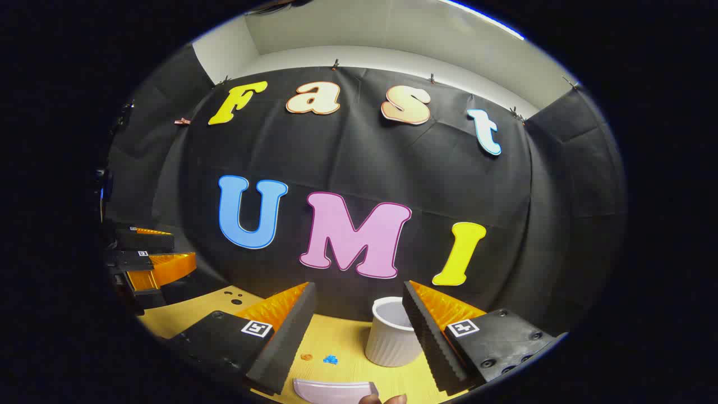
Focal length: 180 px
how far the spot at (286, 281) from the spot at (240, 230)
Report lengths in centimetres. Approx. 28.7 cm
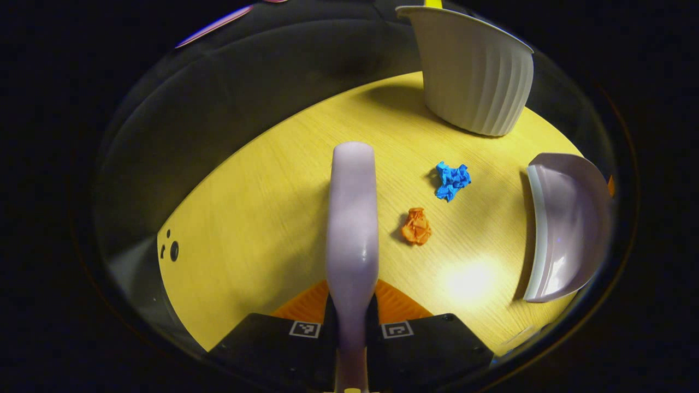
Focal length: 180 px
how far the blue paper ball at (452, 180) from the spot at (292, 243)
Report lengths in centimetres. Approx. 19.3 cm
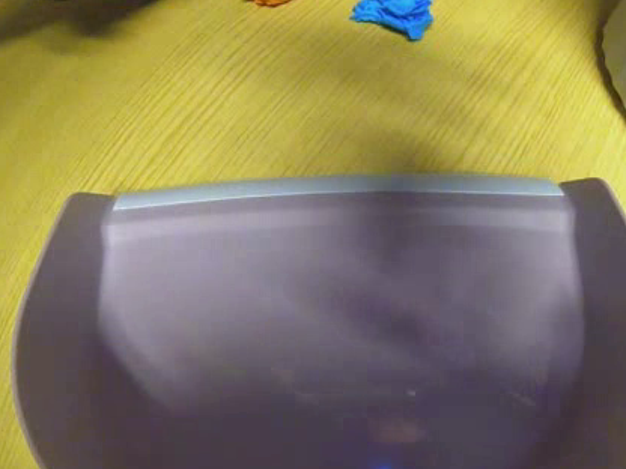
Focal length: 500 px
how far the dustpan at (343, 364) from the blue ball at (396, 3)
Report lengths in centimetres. Approx. 22.6 cm
